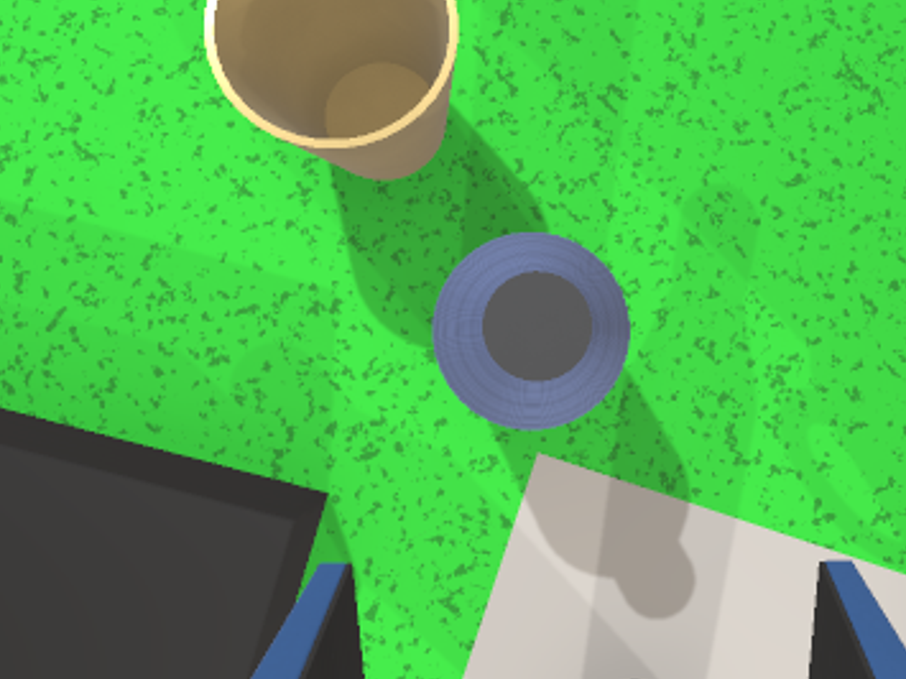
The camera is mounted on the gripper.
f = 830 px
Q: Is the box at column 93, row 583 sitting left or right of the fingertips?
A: left
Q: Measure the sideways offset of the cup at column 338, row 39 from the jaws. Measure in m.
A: 0.107 metres to the left, more or less.
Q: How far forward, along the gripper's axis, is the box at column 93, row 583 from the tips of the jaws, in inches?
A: Looks like 6.1 inches.
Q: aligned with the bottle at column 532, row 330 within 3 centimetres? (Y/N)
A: Y
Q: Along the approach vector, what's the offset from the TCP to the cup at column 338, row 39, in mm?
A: 273 millimetres more.
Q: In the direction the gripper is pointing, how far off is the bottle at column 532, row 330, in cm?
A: Approximately 10.8 centimetres.
